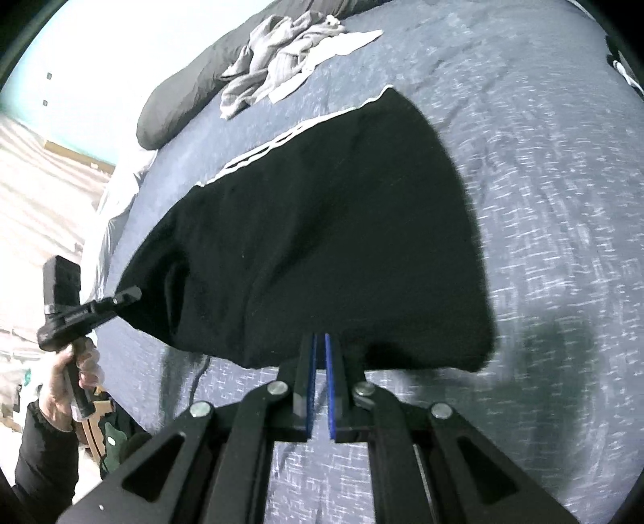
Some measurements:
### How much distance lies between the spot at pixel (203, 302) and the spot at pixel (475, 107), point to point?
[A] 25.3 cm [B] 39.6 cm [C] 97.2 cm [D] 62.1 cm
[B]

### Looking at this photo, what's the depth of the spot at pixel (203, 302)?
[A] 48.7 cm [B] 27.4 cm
[B]

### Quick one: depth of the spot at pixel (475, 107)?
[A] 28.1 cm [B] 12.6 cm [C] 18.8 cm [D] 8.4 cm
[C]

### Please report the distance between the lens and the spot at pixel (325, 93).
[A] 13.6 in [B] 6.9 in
[A]

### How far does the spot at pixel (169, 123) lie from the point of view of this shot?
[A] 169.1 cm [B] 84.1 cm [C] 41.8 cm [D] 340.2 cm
[B]

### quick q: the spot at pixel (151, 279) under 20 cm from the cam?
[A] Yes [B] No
[B]

